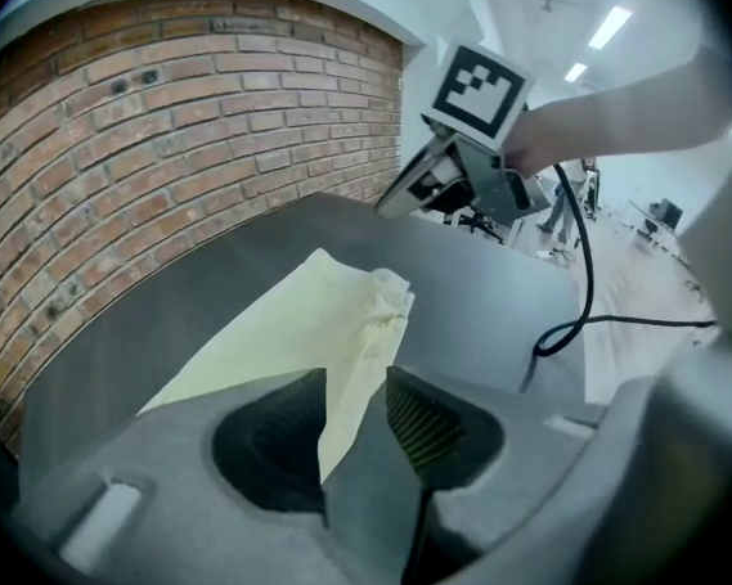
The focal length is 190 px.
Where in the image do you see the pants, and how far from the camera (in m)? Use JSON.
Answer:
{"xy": [333, 325], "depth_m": 0.253}

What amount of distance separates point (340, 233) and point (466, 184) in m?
0.312

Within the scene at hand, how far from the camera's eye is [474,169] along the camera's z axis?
120 mm

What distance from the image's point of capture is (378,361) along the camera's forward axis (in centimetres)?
21.9

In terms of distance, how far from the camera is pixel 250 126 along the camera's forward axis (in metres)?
0.359

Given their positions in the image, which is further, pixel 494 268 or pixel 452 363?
pixel 494 268

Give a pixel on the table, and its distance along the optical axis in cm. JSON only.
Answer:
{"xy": [486, 287], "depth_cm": 30.0}

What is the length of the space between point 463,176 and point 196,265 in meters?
0.517

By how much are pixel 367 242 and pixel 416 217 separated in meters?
0.178

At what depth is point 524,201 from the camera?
0.478 ft

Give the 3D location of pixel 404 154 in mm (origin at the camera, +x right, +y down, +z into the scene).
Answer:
(224, -764, 924)

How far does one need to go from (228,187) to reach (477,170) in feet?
1.859

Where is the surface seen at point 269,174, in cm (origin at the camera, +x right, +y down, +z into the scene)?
(-28.7, -35.0, 47.8)

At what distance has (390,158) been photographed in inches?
34.99

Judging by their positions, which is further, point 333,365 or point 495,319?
point 495,319

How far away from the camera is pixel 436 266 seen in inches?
13.27

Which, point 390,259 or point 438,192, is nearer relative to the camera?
point 438,192

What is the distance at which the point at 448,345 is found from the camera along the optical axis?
0.232 metres

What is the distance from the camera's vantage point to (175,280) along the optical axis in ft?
1.032
